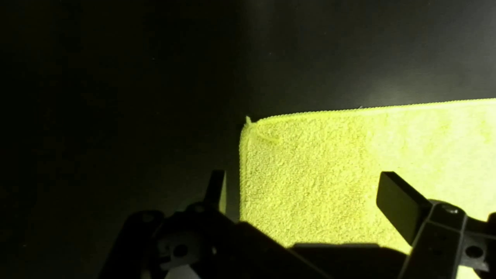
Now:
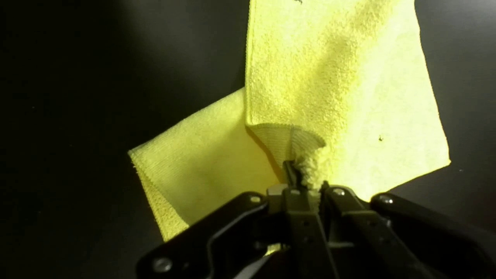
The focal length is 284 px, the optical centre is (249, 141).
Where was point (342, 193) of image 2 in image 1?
on the gripper
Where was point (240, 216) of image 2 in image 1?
on the gripper
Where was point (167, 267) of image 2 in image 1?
on the gripper
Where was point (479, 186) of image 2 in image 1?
out of view
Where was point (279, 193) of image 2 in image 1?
on the gripper
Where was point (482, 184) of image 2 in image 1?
out of view
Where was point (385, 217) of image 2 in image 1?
on the gripper
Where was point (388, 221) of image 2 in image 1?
on the gripper
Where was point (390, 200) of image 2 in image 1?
on the gripper
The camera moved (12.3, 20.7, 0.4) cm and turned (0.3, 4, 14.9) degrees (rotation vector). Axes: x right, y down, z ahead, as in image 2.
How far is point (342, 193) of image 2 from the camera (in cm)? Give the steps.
Match in image 1: it moves with the camera, so can't triangulate
Depth by eye ≈ 12.6 cm
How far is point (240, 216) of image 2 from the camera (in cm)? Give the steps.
Match in image 1: it moves with the camera, so can't triangulate
Depth by eye ≈ 10.9 cm
